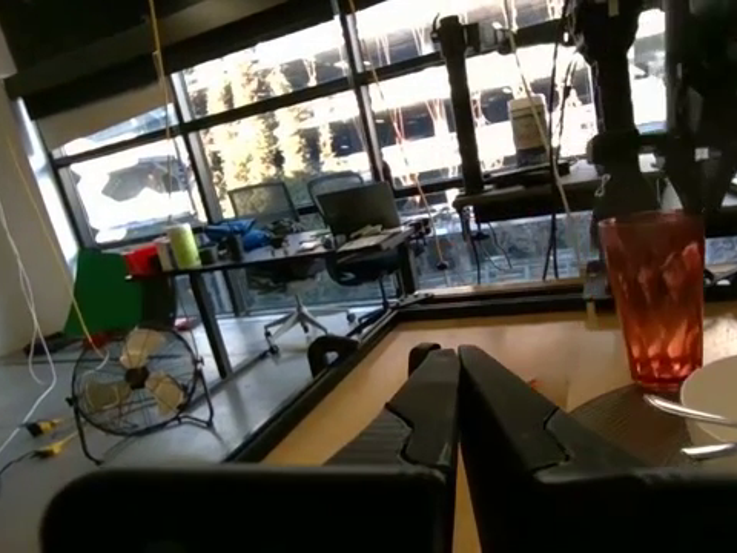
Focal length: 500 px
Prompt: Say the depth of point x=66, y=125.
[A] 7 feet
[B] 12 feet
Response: B

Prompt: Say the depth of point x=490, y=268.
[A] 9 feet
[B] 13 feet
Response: A

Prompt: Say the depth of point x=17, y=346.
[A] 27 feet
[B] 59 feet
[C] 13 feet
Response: C

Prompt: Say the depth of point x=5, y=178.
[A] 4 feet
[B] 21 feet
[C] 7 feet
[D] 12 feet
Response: D

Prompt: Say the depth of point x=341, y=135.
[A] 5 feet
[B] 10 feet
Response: B

